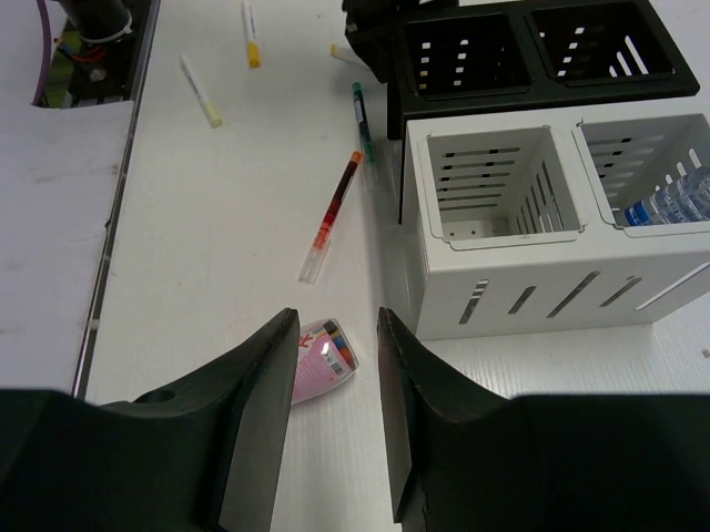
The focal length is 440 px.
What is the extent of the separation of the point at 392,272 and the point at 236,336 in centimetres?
13.9

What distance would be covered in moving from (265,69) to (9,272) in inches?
13.06

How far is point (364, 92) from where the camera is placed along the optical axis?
46.7cm

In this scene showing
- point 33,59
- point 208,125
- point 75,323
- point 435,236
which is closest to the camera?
point 435,236

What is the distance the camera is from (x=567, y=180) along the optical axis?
246 millimetres

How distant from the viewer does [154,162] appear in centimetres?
44.3

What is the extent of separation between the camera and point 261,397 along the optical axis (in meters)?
0.093

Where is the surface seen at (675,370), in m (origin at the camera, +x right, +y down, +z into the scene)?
(0.239, 0.074, 0.322)

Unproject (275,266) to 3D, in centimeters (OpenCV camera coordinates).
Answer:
(-7.0, -0.5, 38.0)

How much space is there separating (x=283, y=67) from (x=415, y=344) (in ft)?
1.540

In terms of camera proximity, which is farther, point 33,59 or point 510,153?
point 33,59

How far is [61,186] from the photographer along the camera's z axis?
43.3 cm

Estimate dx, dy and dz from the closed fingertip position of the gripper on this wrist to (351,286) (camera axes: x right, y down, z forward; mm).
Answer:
(3, -5, 219)

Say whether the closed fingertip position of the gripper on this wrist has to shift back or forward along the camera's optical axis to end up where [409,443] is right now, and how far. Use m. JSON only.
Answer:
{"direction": "back", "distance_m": 0.080}

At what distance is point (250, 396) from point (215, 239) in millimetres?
335

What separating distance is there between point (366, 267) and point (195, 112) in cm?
26.8

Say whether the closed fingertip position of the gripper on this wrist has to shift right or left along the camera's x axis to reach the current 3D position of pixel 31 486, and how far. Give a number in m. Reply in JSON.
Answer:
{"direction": "left", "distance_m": 0.019}

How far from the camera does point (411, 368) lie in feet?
0.307

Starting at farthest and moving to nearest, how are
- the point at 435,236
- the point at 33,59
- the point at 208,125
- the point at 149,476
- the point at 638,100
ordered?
the point at 33,59 → the point at 208,125 → the point at 638,100 → the point at 435,236 → the point at 149,476

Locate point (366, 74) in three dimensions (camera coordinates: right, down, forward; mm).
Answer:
(13, -219, 479)

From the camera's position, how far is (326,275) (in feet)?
1.226

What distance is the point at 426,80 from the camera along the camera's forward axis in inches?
14.21

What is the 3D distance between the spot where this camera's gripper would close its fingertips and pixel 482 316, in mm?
175

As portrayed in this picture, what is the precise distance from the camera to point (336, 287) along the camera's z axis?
14.50 inches

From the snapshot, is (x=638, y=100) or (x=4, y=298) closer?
(x=638, y=100)

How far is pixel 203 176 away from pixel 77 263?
0.458 ft

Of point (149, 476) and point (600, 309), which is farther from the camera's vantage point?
point (600, 309)
